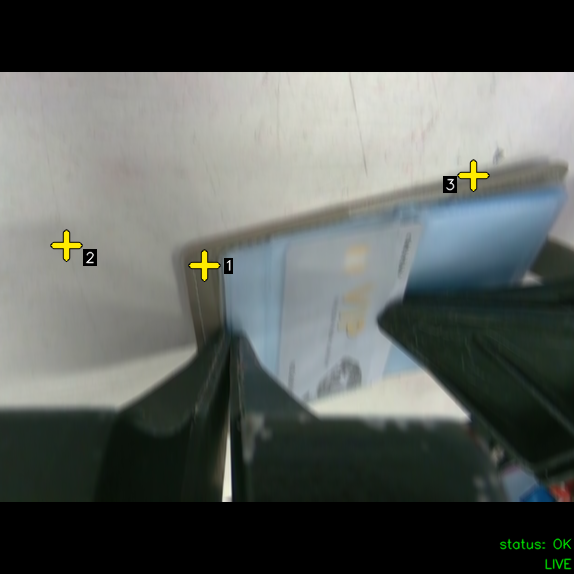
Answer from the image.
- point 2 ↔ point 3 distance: 14.8cm
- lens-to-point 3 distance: 16.3cm
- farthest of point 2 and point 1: Point 1
